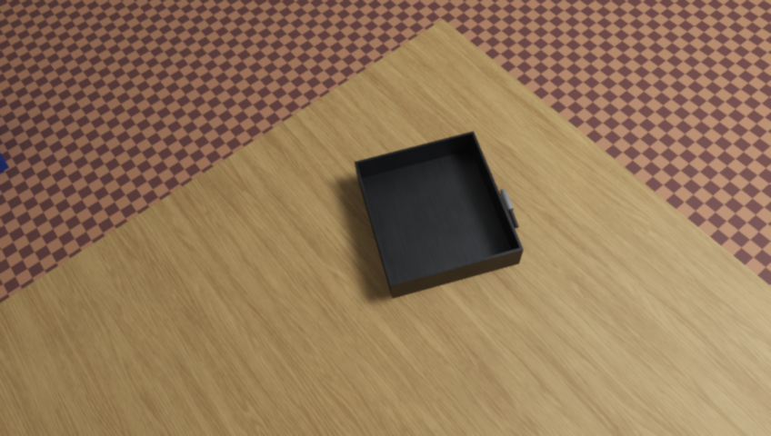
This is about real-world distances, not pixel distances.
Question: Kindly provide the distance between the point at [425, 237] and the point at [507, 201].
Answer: 13.5 centimeters.

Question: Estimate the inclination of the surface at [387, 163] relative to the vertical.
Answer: 0°.

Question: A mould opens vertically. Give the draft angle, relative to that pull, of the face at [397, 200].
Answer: 90°.

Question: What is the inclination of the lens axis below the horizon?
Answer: 61°.

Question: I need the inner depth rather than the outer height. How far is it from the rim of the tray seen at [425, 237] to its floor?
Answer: 4.4 centimeters.

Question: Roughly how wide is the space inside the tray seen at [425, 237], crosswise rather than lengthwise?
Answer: 18.0 centimeters.

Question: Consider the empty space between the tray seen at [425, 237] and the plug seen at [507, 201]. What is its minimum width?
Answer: 1.1 centimeters.

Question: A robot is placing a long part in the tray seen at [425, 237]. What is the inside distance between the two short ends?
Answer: 20.1 centimeters.

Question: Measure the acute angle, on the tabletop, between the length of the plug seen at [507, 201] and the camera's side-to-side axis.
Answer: 77°.

